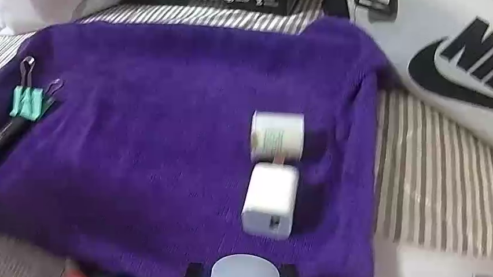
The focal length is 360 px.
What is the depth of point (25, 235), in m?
0.187
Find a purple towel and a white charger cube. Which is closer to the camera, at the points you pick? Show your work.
Purple towel: pixel (133, 174), depth ≈ 23.2 cm
White charger cube: pixel (265, 214), depth ≈ 18.4 cm
Compare the depths: 18.4 < 23.2
Closer: white charger cube
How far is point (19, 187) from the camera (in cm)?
23.2
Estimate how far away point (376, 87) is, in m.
0.227
